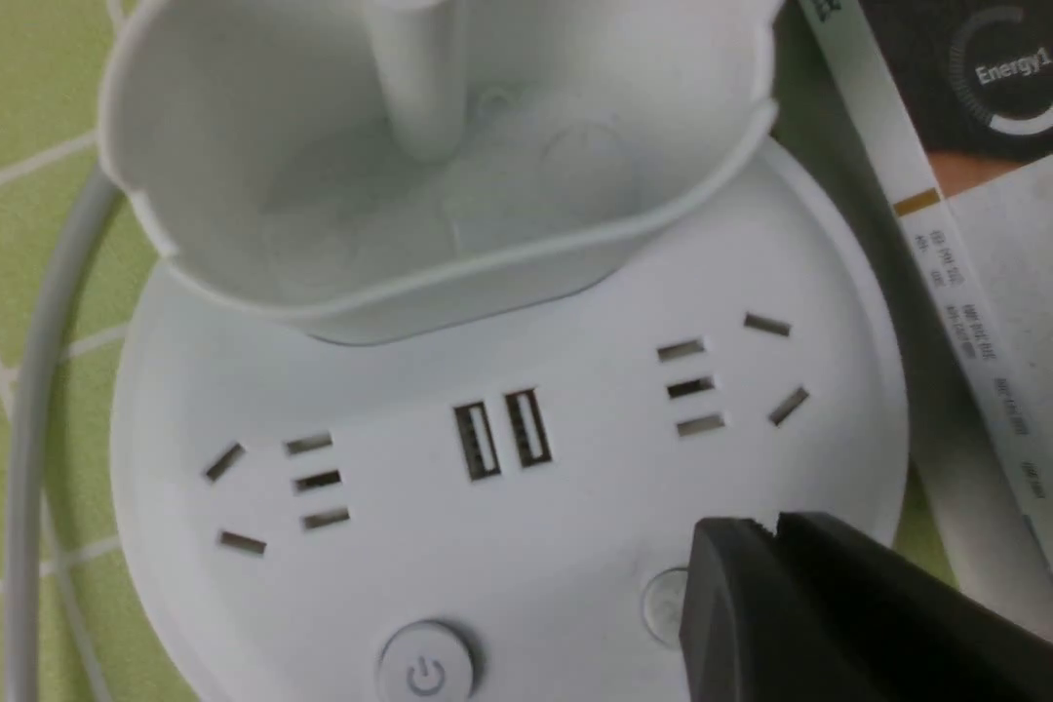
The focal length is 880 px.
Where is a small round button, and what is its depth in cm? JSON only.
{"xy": [662, 606], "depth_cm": 14.5}
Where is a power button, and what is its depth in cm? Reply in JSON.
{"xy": [427, 672], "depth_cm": 14.4}
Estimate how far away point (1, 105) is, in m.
0.185
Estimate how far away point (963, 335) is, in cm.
14.3
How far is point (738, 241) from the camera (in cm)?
15.0
